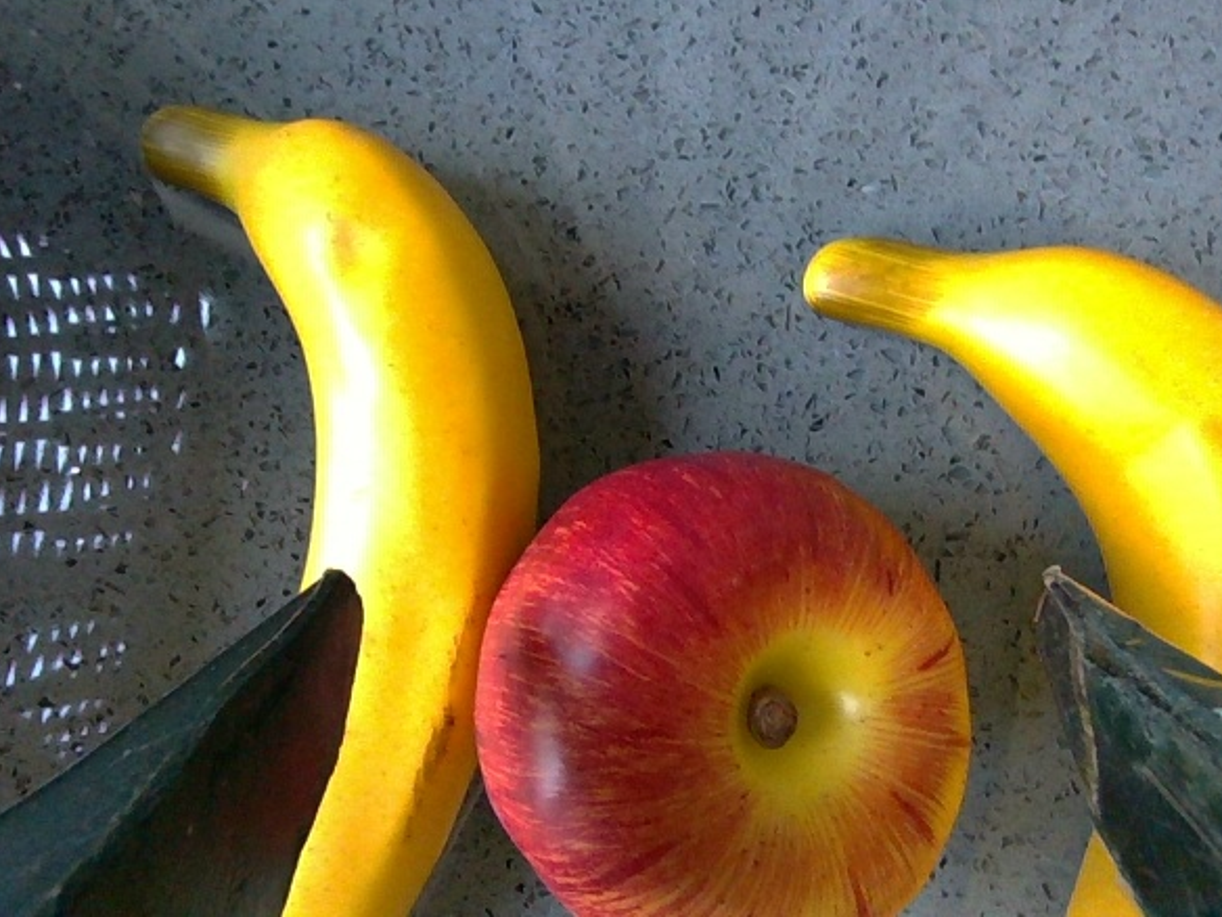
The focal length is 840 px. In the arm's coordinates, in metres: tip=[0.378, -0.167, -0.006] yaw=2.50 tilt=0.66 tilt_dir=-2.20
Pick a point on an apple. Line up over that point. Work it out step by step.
Apple: at (722, 689)
Where the gripper would land: (687, 600)
Error right in the picture ≈ 0.005 m
Error up in the picture ≈ -0.011 m
Picture right, in the arm's axes = (cos(yaw), sin(yaw)) = (cos(2.50), sin(2.50)) = (-0.801, 0.598)
Picture up, in the arm's axes = (-sin(yaw), cos(yaw)) = (-0.598, -0.801)
Move = error right × picture right + error up × picture up = 0.005 × (-0.801, 0.598) + (-0.011) × (-0.598, -0.801) = (0.003, 0.012) m
Target = tip + move = (0.378, -0.167) + (0.003, 0.012) = (0.381, -0.155) m
Length of the move = √(0.003² + 0.012²) = 0.012 m
Already lined up (within 0.02 m)? 0.012 < 0.02, so yes
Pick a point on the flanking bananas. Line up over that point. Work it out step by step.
Flanking bananas: at (398, 438)
Where the gripper would land: (687, 600)
Error right in the picture ≈ -0.046 m
Error up in the picture ≈ 0.023 m
Picture right, in the arm's axes = (cos(yaw), sin(yaw)) = (cos(2.50), sin(2.50)) = (-0.801, 0.598)
Picture up, in the arm's axes = (-sin(yaw), cos(yaw)) = (-0.598, -0.801)
Move = error right × picture right + error up × picture up = -0.046 × (-0.801, 0.598) + 0.023 × (-0.598, -0.801) = (0.023, -0.046) m
Target = tip + move = (0.378, -0.167) + (0.023, -0.046) = (0.401, -0.213) m
Length of the move = √(0.023² + (-0.046)²) = 0.051 m
Already lined up (within 0.02 m)? 0.051 ≥ 0.02, so no
